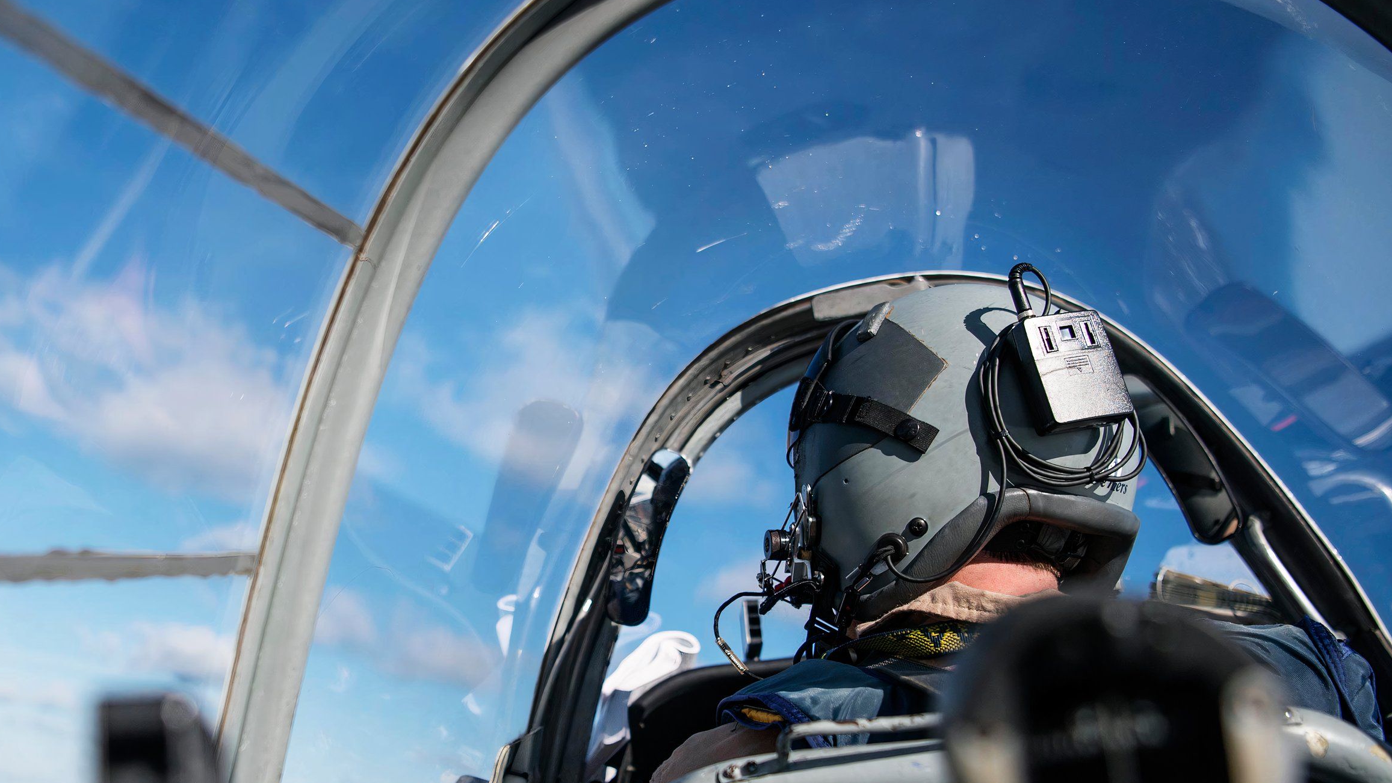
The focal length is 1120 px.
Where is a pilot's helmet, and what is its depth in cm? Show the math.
Pixel: (942, 458)
Edges: (795, 398), (1132, 541)
Apparent size = √((1132 - 795)² + (541 - 398)²) = 366 px
Real size ≈ 30.6 cm
Depth = focal length · real size / apparent size = 1120 · 30.6 / 366 = 93.6 cm
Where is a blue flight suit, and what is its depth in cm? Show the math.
Pixel: (890, 691)
Edges: (724, 702), (1368, 664)
Apparent size = √((1368 - 724)² + (702 - 664)²) = 645 px
Real size ≈ 42.4 cm
Depth = focal length · real size / apparent size = 1120 · 42.4 / 645 = 73.6 cm
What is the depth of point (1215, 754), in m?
0.263
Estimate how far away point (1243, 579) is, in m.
1.167
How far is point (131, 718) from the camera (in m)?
0.248
